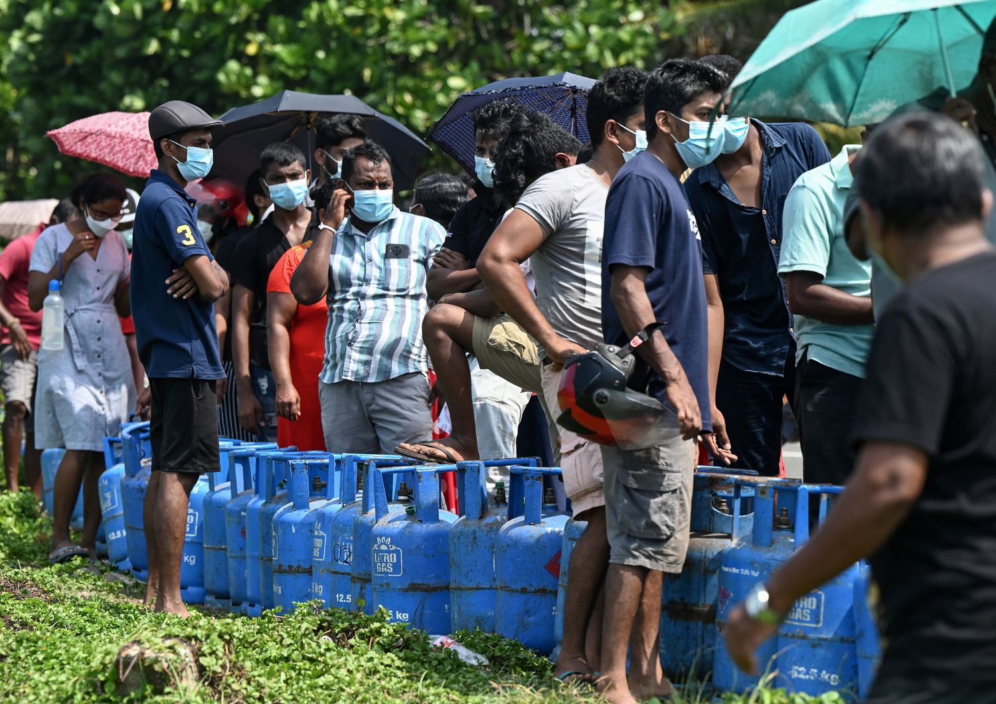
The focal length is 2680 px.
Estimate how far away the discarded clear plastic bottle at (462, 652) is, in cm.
1073.4
